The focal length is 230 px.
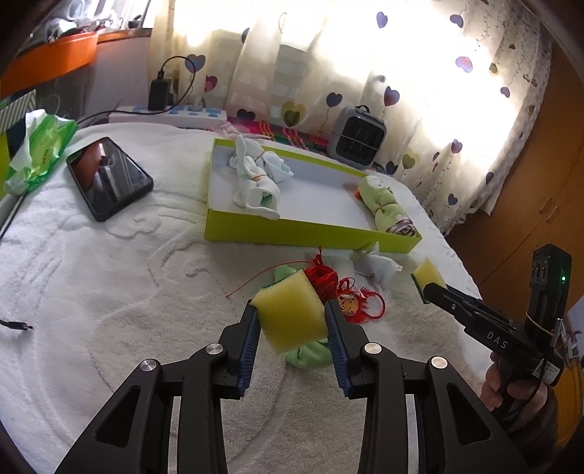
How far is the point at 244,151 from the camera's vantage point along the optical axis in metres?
0.203

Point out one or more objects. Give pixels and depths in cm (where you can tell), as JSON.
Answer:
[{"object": "green tissue pack", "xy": [37, 150]}, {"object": "red tasselled charm", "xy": [347, 299], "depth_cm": 18.6}, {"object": "power strip", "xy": [168, 113], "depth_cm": 33.3}, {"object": "black phone", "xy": [110, 179], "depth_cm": 17.7}, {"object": "yellow sponge", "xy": [290, 314], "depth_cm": 10.6}, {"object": "green rolled cloth", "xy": [383, 204], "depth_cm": 29.1}]

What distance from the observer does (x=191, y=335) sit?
0.441 feet

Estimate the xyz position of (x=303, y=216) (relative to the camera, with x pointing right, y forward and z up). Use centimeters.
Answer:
(1.4, 25.9, 3.7)

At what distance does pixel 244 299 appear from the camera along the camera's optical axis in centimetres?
17.0

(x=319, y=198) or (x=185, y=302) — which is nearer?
(x=185, y=302)

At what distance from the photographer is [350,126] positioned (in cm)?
41.6

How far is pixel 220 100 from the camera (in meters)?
0.431

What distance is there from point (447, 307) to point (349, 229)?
4.96 inches

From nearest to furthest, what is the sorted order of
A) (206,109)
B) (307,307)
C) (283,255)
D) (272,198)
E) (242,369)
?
(242,369), (307,307), (272,198), (283,255), (206,109)

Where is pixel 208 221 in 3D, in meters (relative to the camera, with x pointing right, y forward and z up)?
(-0.067, 0.173, 0.021)

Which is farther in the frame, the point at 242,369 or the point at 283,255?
the point at 283,255

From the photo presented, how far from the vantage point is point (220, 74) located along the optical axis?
1.251ft

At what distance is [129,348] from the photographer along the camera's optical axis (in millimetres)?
108

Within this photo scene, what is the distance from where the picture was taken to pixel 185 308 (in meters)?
0.146

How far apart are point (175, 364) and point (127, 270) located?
0.117 meters

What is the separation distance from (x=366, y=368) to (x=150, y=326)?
13.6cm
